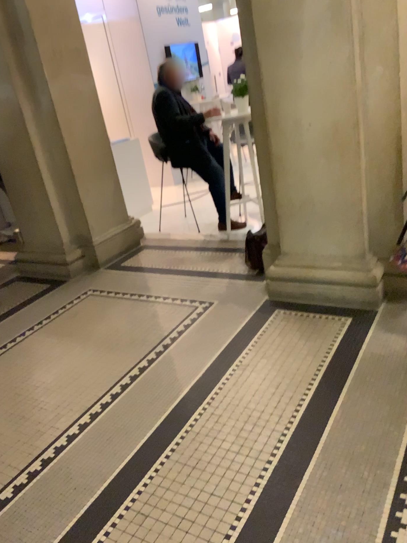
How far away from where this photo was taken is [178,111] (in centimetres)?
431

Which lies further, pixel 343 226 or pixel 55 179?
pixel 55 179

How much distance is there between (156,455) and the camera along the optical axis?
2.04 meters

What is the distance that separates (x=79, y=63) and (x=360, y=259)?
2.87 meters

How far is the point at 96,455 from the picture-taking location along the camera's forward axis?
6.93ft

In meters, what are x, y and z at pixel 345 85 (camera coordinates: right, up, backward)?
(0.76, 1.00, -2.50)

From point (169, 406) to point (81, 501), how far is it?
23.6 inches

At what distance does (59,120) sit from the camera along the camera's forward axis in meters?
3.96

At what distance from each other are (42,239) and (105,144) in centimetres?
105

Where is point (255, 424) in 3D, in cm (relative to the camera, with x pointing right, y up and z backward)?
(23, -68, -212)

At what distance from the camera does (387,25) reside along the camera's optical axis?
98.9 inches

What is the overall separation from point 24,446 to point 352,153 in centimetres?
228

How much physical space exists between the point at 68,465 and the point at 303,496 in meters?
1.02

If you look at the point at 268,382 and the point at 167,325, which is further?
the point at 167,325

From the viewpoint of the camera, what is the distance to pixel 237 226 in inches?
176

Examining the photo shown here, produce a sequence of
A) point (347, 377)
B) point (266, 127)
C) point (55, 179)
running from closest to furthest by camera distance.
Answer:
point (347, 377) < point (266, 127) < point (55, 179)

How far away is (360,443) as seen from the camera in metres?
1.89

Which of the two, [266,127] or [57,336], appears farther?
[57,336]

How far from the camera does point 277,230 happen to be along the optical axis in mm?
3069

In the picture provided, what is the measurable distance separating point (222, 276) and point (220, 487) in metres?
2.02

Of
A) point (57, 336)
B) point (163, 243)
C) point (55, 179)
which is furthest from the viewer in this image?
point (163, 243)

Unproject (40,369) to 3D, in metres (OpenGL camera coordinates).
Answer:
(-1.00, -0.59, -2.88)

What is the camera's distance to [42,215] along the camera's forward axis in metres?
4.21
